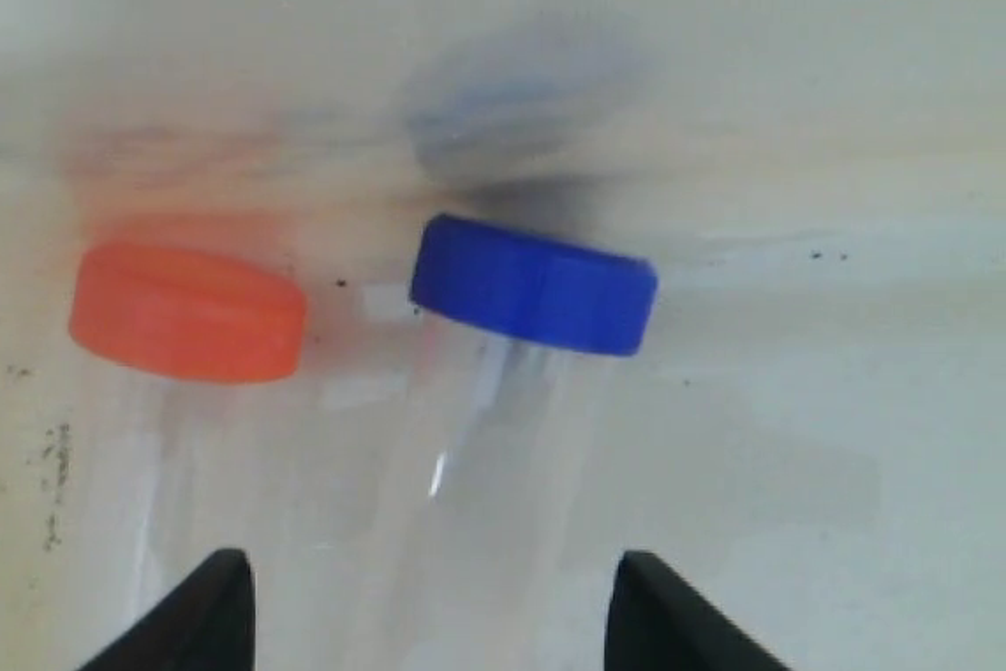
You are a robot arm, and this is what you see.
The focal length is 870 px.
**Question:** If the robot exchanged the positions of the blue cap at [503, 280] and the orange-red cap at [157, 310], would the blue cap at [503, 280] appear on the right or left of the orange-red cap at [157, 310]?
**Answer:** left

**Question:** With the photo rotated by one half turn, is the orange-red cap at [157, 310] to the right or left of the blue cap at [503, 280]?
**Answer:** right

